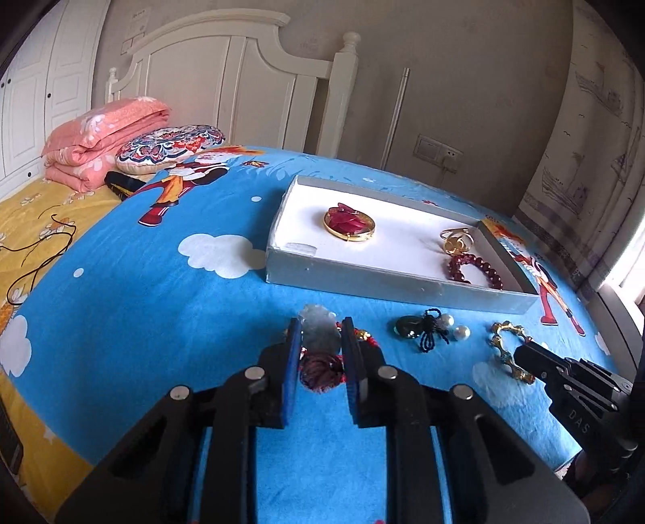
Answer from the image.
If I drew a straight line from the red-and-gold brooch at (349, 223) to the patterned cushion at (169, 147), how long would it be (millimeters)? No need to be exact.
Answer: 586 mm
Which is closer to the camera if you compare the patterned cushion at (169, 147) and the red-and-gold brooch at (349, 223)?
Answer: The red-and-gold brooch
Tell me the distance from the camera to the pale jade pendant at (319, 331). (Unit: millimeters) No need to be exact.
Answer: 120 mm
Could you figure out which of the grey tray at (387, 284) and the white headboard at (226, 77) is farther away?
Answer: The white headboard
